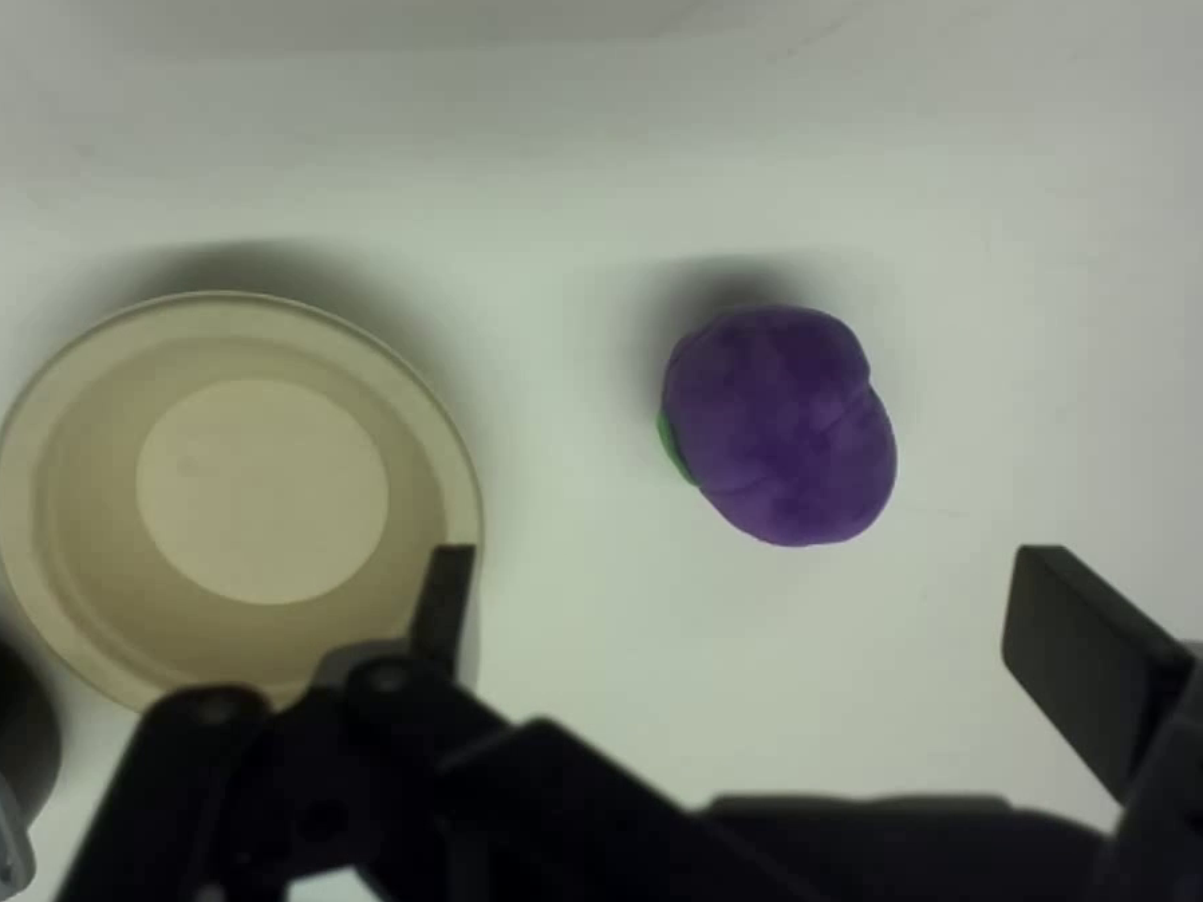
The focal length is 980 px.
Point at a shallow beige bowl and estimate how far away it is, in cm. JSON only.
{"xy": [235, 477], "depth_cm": 34.9}
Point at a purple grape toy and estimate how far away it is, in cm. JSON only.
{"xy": [776, 426], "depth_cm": 29.1}
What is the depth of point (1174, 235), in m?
0.342
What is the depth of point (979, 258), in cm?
34.1
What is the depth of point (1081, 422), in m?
0.365
